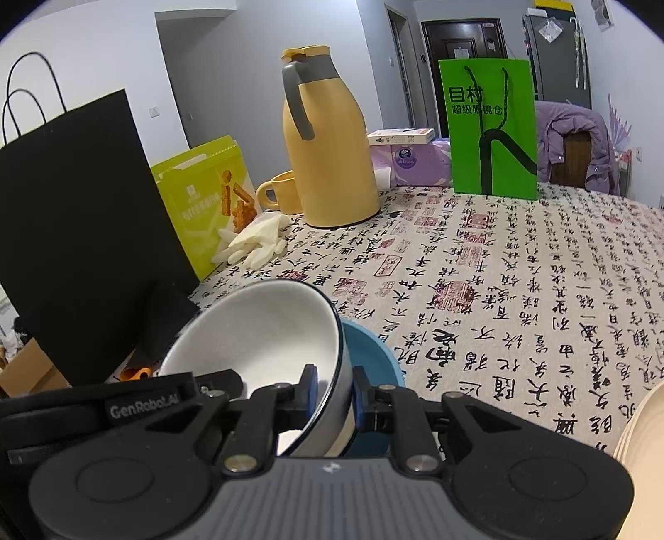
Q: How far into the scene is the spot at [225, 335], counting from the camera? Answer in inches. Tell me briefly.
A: Estimated at 6.9 inches.
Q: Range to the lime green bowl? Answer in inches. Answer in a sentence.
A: I can't find the lime green bowl in this picture.
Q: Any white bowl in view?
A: yes
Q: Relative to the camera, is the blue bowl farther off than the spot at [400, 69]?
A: no
